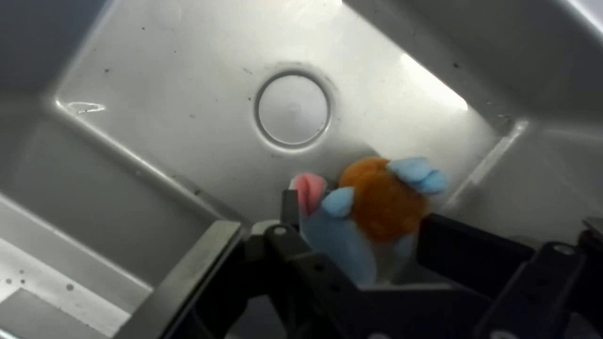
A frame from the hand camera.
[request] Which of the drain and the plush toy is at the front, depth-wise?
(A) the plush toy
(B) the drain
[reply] A
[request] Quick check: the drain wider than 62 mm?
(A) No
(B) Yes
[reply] A
